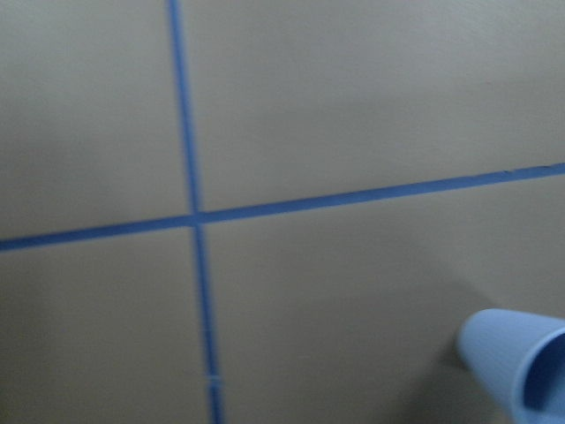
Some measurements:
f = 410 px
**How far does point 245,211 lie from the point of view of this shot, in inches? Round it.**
It's roughly 14 in from the lens.

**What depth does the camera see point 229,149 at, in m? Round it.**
0.35 m from the camera.

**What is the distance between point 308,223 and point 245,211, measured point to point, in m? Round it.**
roughly 0.05 m

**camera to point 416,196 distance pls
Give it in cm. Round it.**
35 cm or so.

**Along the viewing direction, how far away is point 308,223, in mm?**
348 mm or so.

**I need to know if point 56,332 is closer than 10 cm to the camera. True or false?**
False.

